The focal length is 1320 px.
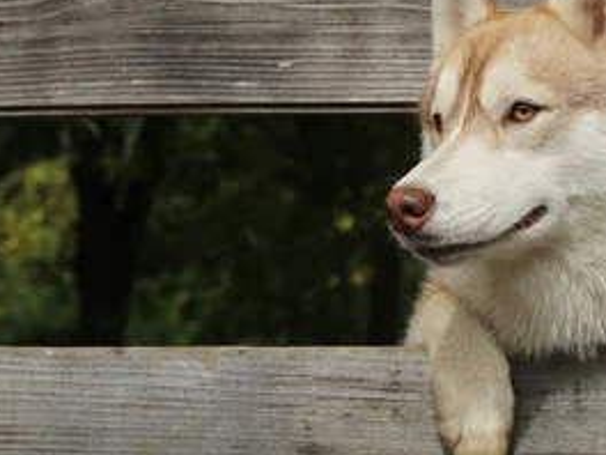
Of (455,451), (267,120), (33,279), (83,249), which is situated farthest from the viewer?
(33,279)

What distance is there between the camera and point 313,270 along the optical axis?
5.43 meters

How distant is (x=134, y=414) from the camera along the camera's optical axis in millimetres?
2128

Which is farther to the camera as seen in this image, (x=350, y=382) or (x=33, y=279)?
(x=33, y=279)

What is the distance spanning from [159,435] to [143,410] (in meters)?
0.05

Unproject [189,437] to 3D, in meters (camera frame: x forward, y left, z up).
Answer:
(2.10, 0.18, -0.33)

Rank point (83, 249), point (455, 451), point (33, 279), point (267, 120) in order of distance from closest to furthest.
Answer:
point (455, 451), point (267, 120), point (83, 249), point (33, 279)

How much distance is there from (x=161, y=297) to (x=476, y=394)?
18.3 ft

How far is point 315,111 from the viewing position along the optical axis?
2339mm

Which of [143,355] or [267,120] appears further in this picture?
[267,120]

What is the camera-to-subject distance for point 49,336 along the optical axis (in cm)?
622

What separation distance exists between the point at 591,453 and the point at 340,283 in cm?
361

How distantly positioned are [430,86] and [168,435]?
0.76 meters

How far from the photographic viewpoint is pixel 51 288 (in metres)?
11.3

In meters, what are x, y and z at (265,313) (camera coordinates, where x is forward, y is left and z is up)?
(5.60, 0.16, -0.36)

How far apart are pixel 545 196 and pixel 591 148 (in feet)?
0.52

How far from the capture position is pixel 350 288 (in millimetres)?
5748

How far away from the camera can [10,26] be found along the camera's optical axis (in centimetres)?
239

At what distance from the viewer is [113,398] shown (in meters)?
2.14

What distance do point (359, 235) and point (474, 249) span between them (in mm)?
3361

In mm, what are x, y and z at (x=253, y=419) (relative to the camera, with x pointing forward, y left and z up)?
(2089, 76, -301)

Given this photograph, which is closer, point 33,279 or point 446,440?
point 446,440

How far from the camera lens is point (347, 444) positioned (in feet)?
6.76
